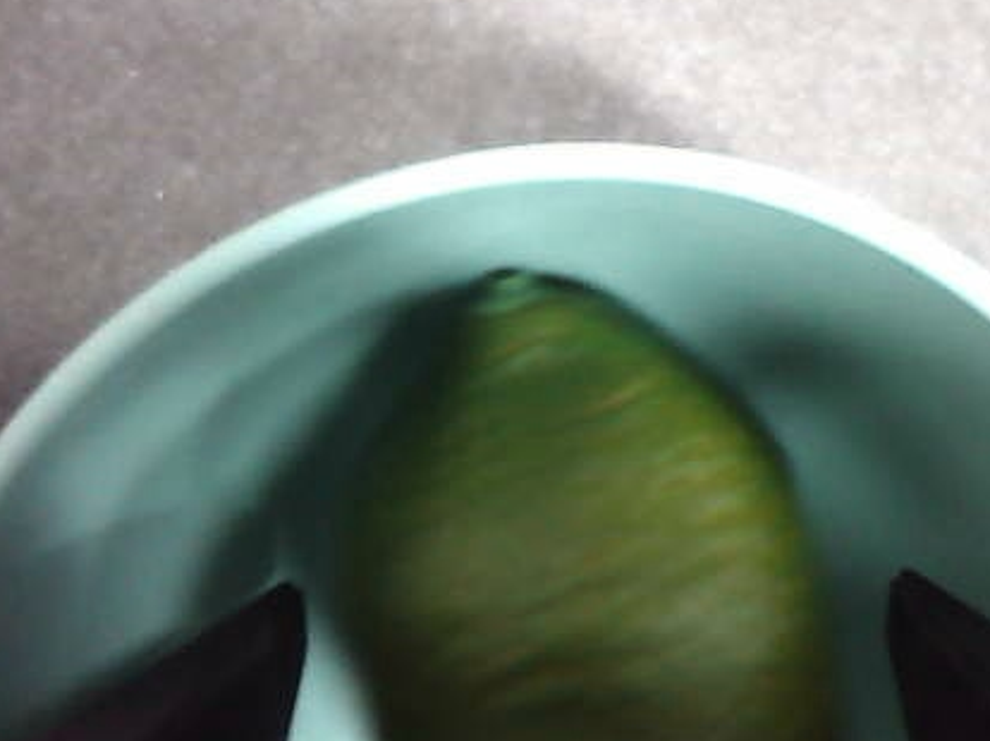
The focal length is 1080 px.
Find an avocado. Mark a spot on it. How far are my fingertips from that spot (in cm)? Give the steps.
Where the fingertips would meet: at (610, 609), depth ≈ 12.3 cm
Avocado: at (587, 622), depth ≈ 10.0 cm
Forward = object depth - fingertip depth = 10.0 - 12.3 = -2.3 cm
Right of the fingertips ≈ -0.2 cm
Down from the fingertips ≈ -0.4 cm
Straight-line distance = sqrt(forward^2 + right^2 + down^2) = sqrt((-2.3)^2 + (-0.2)^2 + (-0.4)^2) = 2.3 cm
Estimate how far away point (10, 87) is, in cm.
14.2
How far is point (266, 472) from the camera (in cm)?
12.6
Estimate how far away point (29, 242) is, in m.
0.14
